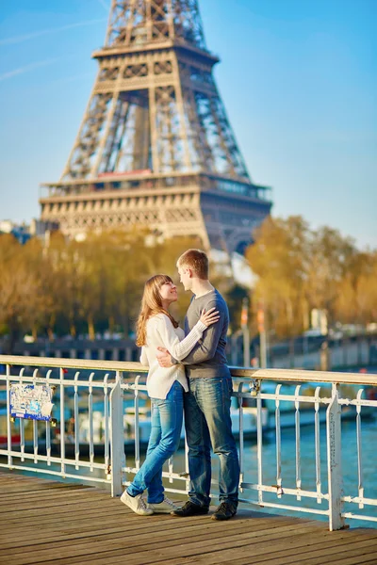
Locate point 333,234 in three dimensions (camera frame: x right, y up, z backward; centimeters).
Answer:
(977, 328, -6425)

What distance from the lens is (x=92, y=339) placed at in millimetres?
58156

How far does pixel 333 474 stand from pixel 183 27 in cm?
7425

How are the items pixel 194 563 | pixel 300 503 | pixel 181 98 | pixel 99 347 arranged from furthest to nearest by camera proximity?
pixel 181 98 > pixel 99 347 > pixel 300 503 > pixel 194 563

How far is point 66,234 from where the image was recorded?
7238 cm

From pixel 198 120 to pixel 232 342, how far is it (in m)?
18.6

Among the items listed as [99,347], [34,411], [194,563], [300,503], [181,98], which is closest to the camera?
[194,563]

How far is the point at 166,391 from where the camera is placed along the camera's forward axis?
677 centimetres

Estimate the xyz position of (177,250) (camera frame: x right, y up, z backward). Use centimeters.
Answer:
(-67, 196, -5897)

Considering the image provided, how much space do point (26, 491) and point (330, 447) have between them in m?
2.87

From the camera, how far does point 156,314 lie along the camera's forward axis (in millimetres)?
6773

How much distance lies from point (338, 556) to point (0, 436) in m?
28.0

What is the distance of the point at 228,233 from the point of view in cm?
7062

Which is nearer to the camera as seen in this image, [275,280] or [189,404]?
[189,404]

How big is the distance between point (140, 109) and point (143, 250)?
2190 centimetres

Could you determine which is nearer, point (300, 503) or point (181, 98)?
point (300, 503)

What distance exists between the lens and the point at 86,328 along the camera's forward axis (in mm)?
62656

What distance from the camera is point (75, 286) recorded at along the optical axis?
2205 inches

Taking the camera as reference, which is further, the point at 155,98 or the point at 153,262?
the point at 155,98

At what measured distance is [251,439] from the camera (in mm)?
37531

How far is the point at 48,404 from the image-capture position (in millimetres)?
8391

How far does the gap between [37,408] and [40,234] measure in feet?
228

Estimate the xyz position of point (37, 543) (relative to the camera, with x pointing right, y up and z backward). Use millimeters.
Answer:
(-979, -1693, -6156)
